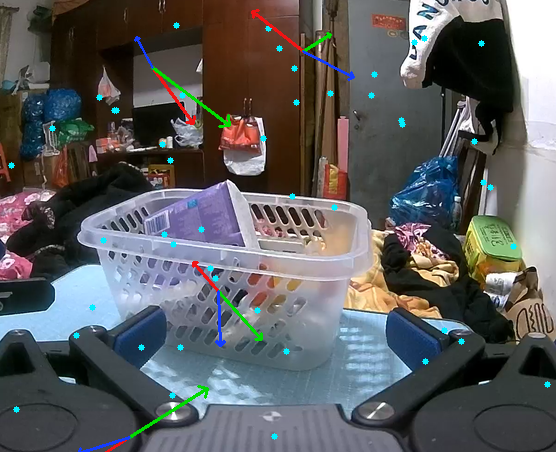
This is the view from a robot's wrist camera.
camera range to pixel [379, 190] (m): 2.6
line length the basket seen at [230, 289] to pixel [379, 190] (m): 2.5
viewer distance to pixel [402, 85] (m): 2.4
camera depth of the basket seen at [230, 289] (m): 0.3
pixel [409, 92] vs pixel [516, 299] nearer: pixel [516, 299]
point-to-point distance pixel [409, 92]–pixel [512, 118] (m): 1.5
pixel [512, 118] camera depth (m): 1.1
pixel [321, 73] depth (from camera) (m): 2.5
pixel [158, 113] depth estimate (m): 2.9
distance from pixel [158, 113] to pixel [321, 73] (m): 1.5
